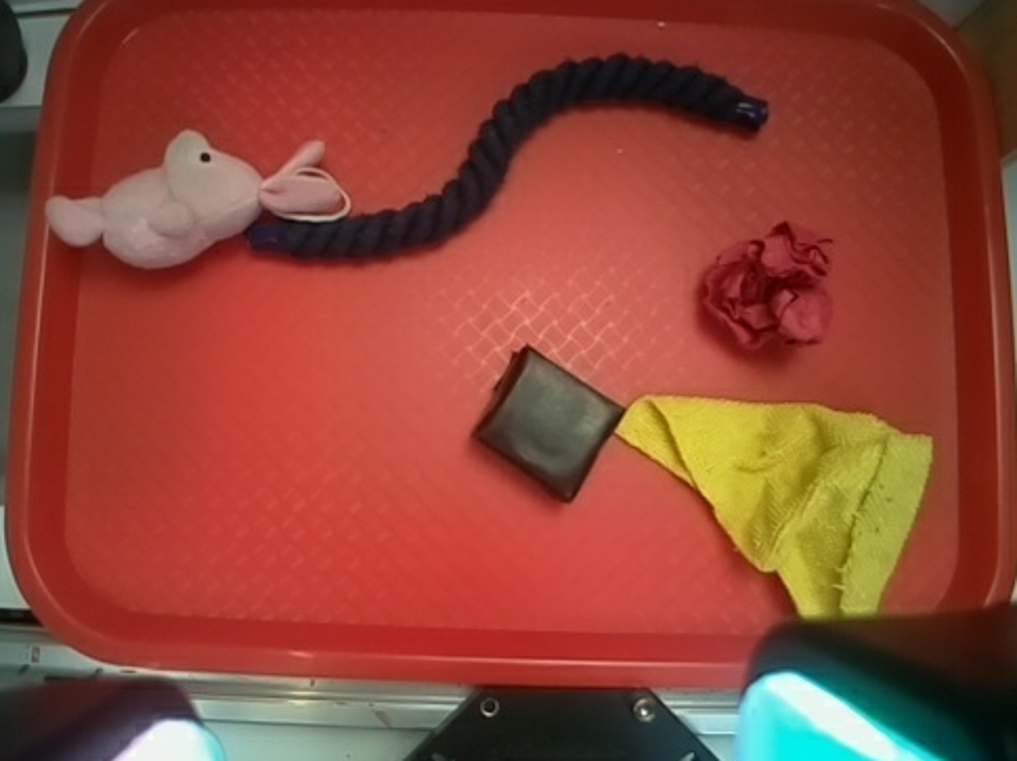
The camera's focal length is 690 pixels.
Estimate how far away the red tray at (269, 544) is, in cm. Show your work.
True size: about 39.2 cm
Edge pixels: (21, 308), (1008, 330)
Size in the image = sqrt((1008 - 21)^2 + (330 - 308)^2) = 987 px
Depth = focal length * true size / size in the image = 690 * 39.2 / 987 = 27.4 cm
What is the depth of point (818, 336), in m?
0.25
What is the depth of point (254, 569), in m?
0.27
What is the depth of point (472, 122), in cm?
28.0
